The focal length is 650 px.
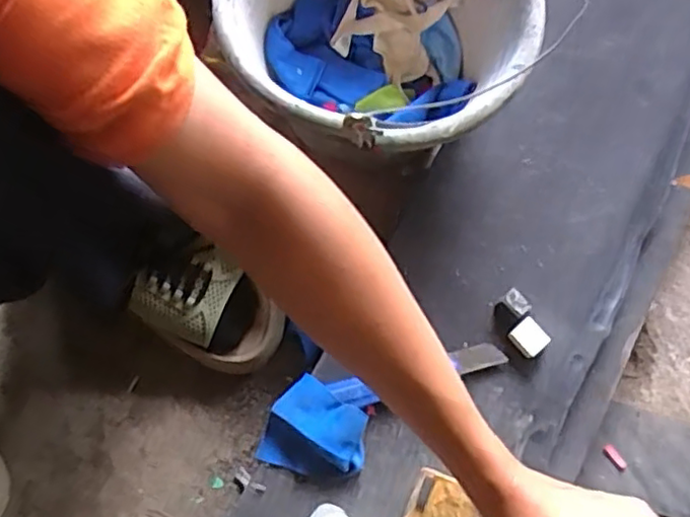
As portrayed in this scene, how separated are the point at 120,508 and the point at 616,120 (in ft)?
1.819

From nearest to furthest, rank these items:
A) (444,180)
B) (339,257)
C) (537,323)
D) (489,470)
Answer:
1. (339,257)
2. (489,470)
3. (537,323)
4. (444,180)

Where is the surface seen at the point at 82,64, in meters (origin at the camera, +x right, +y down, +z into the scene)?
(-0.089, -0.066, 0.211)

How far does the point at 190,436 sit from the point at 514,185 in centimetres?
35.7

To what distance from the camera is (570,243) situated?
1.817 feet

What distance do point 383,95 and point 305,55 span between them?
0.082 meters

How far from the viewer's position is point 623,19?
0.644 m

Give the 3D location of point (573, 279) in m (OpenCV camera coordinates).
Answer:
(0.187, 0.017, 0.542)

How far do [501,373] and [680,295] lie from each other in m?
0.214

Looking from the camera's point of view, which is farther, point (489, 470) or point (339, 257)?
point (489, 470)

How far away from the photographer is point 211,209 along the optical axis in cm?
28.5

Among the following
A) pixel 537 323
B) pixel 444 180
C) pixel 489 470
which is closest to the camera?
pixel 489 470

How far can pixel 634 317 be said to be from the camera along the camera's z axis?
1.804 feet

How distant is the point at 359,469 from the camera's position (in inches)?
19.31

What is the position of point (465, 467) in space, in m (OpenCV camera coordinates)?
(0.063, 0.110, 0.350)

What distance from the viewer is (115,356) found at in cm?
57.0

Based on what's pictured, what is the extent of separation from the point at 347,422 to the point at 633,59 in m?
0.433

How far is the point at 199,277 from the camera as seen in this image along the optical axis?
534 mm

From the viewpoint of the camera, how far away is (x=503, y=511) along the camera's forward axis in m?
0.348

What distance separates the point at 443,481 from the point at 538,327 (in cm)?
14.4

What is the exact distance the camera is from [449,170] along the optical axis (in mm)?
577

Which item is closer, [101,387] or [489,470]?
[489,470]
